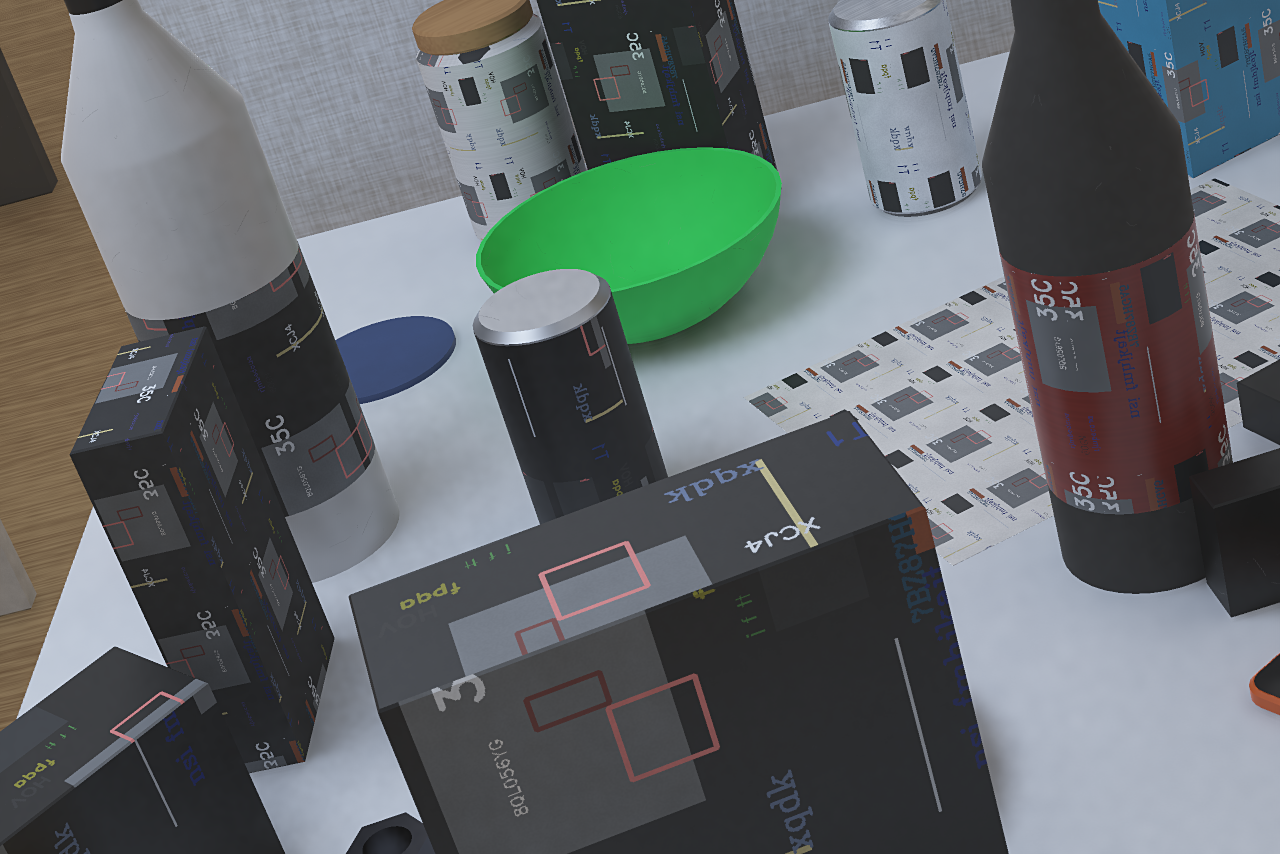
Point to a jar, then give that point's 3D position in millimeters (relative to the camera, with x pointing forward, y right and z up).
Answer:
(496, 103), at (1314, -86, 194)

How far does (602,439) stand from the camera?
3.302 feet

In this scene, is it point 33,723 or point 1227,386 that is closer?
point 33,723

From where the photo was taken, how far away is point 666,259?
128.3 cm

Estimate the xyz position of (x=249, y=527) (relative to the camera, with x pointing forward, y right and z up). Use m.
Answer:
(0.949, -0.170, -0.044)

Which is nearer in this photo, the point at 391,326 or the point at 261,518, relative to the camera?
the point at 261,518

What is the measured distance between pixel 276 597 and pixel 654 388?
0.912ft

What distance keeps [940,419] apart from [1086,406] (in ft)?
0.66

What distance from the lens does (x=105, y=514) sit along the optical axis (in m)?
0.89

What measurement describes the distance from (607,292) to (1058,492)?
0.23 metres

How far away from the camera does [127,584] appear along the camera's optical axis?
1.13 m

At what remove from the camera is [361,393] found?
124.3 cm

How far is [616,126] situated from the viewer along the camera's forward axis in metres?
1.30

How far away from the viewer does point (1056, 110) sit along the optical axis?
0.81 m

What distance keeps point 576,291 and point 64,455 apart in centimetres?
206.5

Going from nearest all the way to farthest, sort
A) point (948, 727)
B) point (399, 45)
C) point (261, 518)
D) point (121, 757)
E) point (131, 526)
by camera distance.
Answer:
1. point (948, 727)
2. point (121, 757)
3. point (131, 526)
4. point (261, 518)
5. point (399, 45)

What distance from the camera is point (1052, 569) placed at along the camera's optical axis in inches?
36.63

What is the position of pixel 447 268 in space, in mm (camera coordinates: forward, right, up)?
(1372, -121, 99)
